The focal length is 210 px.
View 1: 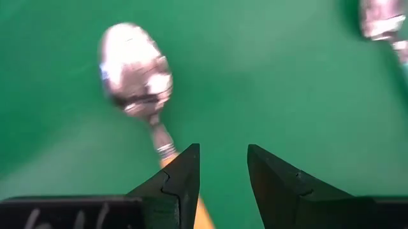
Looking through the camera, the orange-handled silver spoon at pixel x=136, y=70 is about 118 millimetres away.
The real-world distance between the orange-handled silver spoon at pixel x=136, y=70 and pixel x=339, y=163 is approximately 207 millimetres.
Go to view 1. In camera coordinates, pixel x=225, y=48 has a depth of 149 millimetres.
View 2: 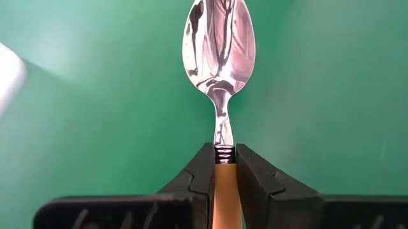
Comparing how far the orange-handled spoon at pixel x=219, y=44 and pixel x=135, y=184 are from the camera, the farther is pixel x=135, y=184.
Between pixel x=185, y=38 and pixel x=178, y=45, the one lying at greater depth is pixel x=178, y=45.
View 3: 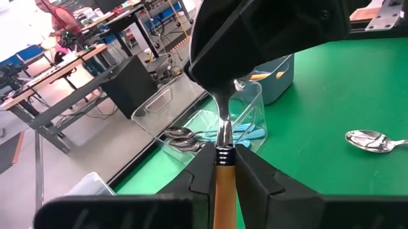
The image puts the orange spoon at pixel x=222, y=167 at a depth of 97 millimetres.
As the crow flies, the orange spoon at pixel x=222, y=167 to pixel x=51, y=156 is 3226 millimetres.
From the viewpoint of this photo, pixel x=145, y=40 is 3389 millimetres away.
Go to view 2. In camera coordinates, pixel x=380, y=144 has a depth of 127 millimetres.
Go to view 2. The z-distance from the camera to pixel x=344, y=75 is 140 millimetres.
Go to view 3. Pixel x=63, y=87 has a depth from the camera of 3244 millimetres.
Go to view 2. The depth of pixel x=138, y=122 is 142 millimetres.
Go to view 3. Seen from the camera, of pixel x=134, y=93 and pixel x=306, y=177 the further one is pixel x=134, y=93.
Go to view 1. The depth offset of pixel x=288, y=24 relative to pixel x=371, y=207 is 116 millimetres.
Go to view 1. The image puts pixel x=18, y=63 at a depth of 126 millimetres.
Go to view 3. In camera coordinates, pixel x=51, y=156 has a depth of 2600 millimetres.
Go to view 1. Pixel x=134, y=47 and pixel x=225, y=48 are 64 millimetres apart.
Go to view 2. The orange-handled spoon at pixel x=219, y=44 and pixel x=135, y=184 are 99 millimetres apart.
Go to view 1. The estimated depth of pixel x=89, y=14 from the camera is 126 millimetres.
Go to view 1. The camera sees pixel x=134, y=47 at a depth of 119 millimetres.
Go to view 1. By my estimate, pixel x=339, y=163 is 204 millimetres from the camera.
